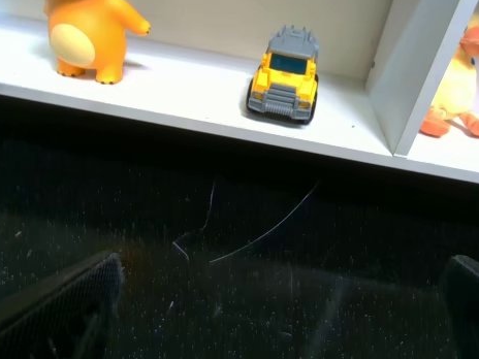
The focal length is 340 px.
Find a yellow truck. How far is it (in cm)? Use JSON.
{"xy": [285, 75], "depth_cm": 28.5}
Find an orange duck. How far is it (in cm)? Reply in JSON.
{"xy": [92, 34], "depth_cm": 29.2}
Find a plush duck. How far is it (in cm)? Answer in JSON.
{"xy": [460, 86], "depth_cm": 34.5}
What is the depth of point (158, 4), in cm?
42.3
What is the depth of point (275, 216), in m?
0.35
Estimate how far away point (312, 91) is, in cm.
28.6
